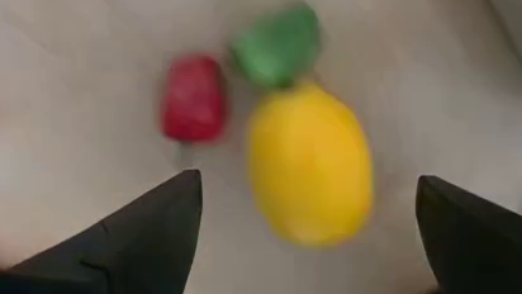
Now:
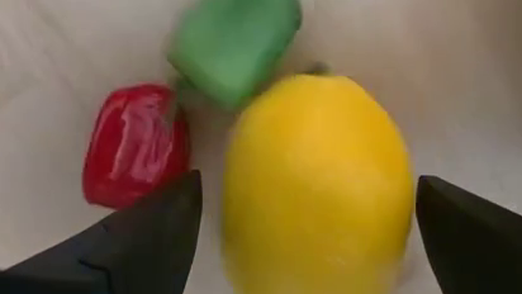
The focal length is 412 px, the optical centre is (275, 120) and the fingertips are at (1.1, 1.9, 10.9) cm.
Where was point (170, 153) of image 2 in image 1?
[218, 103]
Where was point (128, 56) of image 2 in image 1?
[177, 29]
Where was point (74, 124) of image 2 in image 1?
[143, 77]
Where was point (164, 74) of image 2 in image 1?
[210, 46]
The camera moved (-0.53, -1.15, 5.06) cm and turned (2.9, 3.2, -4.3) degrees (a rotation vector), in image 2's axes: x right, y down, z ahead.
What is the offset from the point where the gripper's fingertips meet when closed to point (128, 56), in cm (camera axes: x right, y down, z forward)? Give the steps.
Match in image 1: (177, 29)
Lens distortion: small
With the camera's turn undone = (177, 29) rotated by (-2.9, -3.2, 4.3) degrees = (160, 42)
Disparity in x = 160 - 128 = 32 px
Pixels from centre = 160 - 275 = -115 px
Depth = (focal length * move right - pixels from centre * move ahead) / disparity = (412 * (-0.53) - (-115) * 5.06) / 32 = (-218.36 - (-581.9)) / 32 = 363.54 / 32 = 11.4 cm
Right of the camera = (x - centre x) * depth / focal length = (128 - 275) * 11.4 / 412 = -4.1 cm
Down from the camera = (y - centre y) * depth / focal length = (56 - 120) * 11.4 / 412 = -1.8 cm
From the fingertips = (right, down, depth) - fingertips = (-4.1, -1.8, 11.4) - (1.1, 1.9, 10.9) = (-5.2, -3.7, 0.5) cm
Between the fingers? no
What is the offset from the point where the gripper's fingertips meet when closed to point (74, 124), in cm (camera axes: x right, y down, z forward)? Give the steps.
Match in image 1: (143, 77)
Lens distortion: small
With the camera's turn undone = (143, 77) rotated by (-2.9, -3.2, 4.3) degrees = (121, 87)
Disparity in x = 121 - 74 = 47 px
Pixels from centre = 121 - 275 = -154 px
Depth = (focal length * move right - pixels from centre * move ahead) / disparity = (412 * (-0.53) - (-154) * 5.06) / 47 = (-218.36 - (-779.24)) / 47 = 560.88 / 47 = 11.9 cm
Right of the camera = (x - centre x) * depth / focal length = (74 - 275) * 11.9 / 412 = -5.8 cm
Down from the camera = (y - centre y) * depth / focal length = (124 - 120) * 11.9 / 412 = 0.1 cm
From the fingertips = (right, down, depth) - fingertips = (-5.8, 0.1, 11.9) - (1.1, 1.9, 10.9) = (-6.9, -1.8, 1.0) cm
Between the fingers? no
